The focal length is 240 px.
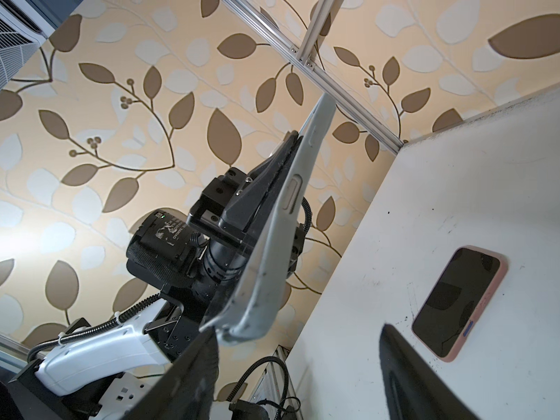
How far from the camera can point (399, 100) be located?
0.637 m

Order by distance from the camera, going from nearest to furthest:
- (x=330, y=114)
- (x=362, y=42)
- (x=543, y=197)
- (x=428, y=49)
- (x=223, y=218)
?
(x=330, y=114), (x=223, y=218), (x=543, y=197), (x=428, y=49), (x=362, y=42)

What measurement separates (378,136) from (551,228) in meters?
0.584

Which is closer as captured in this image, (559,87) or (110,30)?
(559,87)

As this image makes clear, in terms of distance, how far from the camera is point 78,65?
64.8cm

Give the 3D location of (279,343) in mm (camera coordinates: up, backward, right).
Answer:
(-389, -743, 2)

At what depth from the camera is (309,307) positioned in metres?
0.757

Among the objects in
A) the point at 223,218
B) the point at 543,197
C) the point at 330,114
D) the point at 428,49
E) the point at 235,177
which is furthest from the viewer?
the point at 428,49

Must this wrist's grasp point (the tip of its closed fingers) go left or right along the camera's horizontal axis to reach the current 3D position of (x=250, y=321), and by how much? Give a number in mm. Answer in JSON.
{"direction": "left", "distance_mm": 17}

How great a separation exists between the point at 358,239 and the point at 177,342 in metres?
0.527

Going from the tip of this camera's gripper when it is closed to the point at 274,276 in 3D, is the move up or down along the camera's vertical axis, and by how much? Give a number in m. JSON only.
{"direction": "up", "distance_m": 0.027}

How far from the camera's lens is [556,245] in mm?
251

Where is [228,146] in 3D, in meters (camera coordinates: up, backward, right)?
(0.178, -0.716, -0.150)

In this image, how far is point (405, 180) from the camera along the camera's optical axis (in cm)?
61.3

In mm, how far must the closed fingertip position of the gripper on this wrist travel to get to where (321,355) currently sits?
521

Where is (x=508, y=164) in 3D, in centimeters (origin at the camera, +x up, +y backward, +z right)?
(7.1, -36.2, 38.5)

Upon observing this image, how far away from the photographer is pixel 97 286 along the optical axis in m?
0.658

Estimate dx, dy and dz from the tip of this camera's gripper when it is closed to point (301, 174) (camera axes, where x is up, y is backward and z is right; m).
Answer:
(0.065, -0.017, 0.004)

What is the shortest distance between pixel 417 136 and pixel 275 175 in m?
0.718

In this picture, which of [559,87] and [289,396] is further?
[289,396]

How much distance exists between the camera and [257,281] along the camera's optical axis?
0.081 m

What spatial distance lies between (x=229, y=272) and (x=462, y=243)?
0.373 metres

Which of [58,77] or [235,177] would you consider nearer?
[235,177]

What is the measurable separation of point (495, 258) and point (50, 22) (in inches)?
108.20

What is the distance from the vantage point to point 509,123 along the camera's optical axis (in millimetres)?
404

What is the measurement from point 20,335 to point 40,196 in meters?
0.316

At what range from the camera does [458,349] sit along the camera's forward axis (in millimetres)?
289
